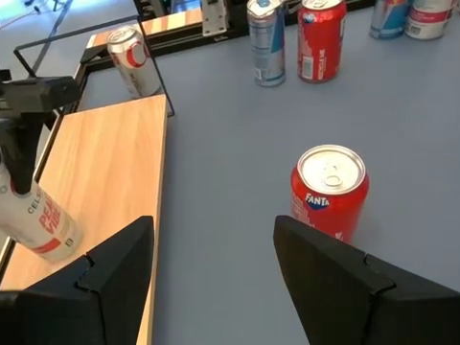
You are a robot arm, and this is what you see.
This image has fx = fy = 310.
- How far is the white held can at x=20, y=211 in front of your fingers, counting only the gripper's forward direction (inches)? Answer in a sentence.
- Ignoring sideways offset, the white held can at x=20, y=211 is ahead of the fingertips along the gripper's axis by 6.3 inches.
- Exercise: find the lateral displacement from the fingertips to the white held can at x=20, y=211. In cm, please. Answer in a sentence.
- With respect to the gripper tips, the lateral displacement of the white held can at x=20, y=211 is 16.2 centimetres to the left.
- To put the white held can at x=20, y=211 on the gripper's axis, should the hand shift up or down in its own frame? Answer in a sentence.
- In gripper coordinates, pointing straight at the white held can at x=20, y=211 requires the gripper to move down.
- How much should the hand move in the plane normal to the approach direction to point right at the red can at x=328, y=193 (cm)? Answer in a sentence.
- The in-plane displacement from the gripper axis to the red can at x=328, y=193 amounts to 10.6 centimetres to the right and 4.4 centimetres down.
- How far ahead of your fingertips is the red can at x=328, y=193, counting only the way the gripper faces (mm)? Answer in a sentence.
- The approach-axis offset between the TCP and the red can at x=328, y=193 is 136 millimetres.
